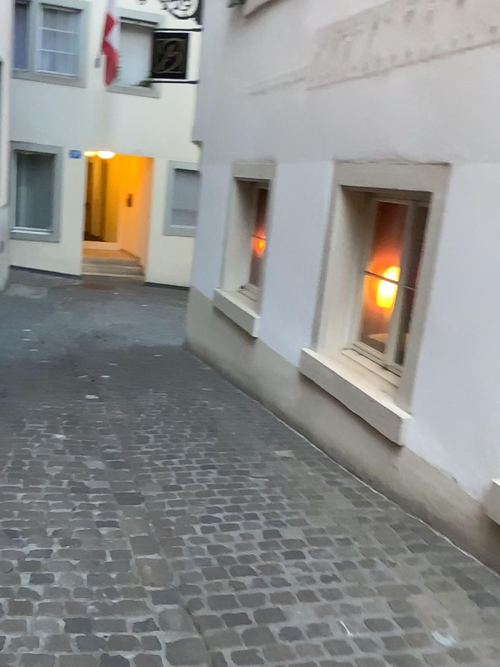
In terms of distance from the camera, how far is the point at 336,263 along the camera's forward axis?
177 inches

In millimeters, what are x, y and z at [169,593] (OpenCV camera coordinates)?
(-277, 897, 2479)

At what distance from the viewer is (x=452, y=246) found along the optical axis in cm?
318

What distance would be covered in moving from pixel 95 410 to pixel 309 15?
304cm

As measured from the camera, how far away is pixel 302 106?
4.97 meters

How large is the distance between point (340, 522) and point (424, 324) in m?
0.98

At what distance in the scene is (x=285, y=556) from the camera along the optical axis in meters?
2.84

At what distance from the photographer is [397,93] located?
372cm

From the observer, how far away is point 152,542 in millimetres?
2894

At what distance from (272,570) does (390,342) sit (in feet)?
6.21

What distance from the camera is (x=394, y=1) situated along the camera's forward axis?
3.76 m

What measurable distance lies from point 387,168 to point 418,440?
142cm

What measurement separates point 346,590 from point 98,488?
1395mm

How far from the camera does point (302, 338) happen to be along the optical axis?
191 inches

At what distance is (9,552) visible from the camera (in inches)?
105

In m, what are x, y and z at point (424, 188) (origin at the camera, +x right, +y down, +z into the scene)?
(0.83, -0.69, 3.48)

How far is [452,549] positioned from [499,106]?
1.79 meters

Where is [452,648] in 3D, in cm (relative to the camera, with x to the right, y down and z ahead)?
(62, 97, 224)
